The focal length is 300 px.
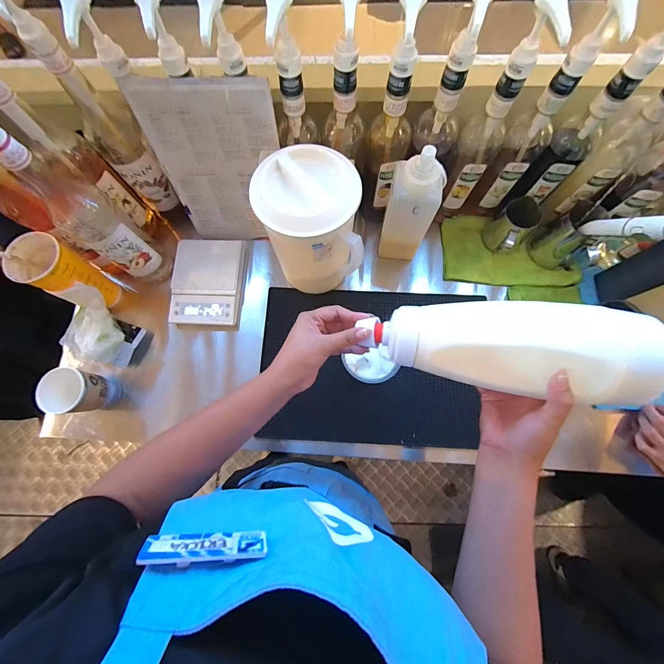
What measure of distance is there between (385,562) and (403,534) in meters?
1.178

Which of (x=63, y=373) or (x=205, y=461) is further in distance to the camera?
(x=63, y=373)

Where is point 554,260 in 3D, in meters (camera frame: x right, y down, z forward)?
(0.448, -0.145, 0.616)

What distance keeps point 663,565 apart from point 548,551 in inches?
14.50

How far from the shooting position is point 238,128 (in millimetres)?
461

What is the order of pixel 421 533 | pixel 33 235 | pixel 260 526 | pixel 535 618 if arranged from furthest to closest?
pixel 421 533, pixel 33 235, pixel 535 618, pixel 260 526

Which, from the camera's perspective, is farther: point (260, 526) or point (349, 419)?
point (349, 419)

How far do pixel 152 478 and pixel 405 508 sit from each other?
1178 millimetres

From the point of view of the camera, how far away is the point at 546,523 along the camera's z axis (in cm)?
122.5

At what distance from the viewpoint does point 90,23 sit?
35.4 cm

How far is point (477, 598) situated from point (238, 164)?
67.0 centimetres

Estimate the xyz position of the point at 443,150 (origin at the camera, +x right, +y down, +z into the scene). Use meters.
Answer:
(0.188, -0.306, 0.514)

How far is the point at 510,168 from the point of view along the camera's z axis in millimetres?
522

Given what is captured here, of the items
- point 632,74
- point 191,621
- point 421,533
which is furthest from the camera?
point 421,533

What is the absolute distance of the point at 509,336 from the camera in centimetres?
30.4

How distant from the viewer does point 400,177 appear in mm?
471

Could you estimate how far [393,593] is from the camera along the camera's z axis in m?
0.208

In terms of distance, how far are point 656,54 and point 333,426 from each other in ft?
2.214

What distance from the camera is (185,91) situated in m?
0.415

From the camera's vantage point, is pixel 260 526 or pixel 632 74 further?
pixel 632 74

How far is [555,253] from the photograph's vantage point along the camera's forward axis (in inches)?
24.05

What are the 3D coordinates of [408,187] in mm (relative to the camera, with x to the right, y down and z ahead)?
(117, -219, 463)

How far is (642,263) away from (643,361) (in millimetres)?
390
